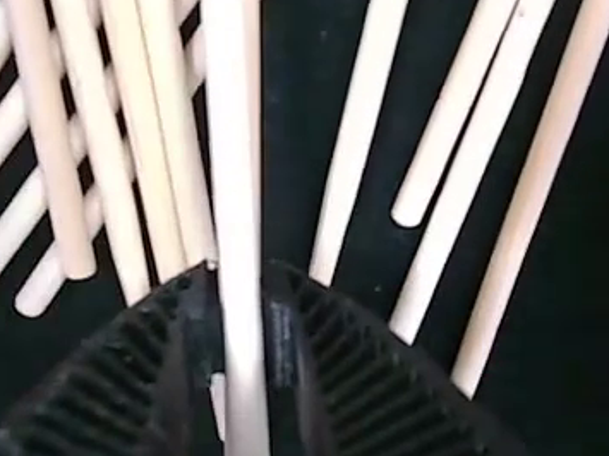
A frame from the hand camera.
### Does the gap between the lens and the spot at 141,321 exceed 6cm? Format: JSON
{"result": true}

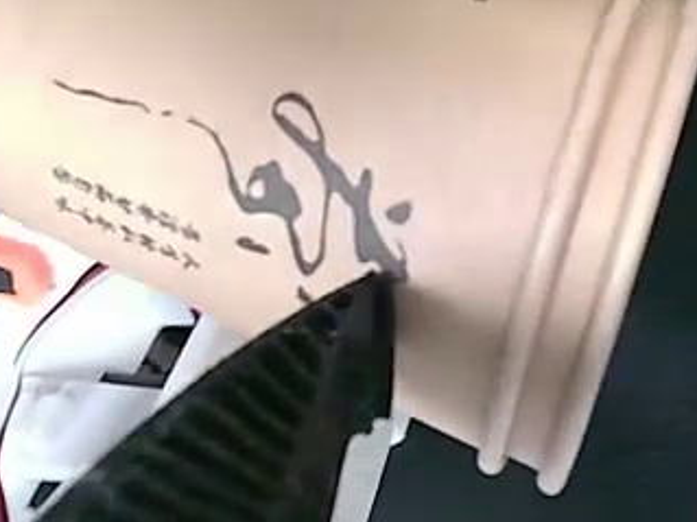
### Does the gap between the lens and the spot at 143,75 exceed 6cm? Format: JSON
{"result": true}

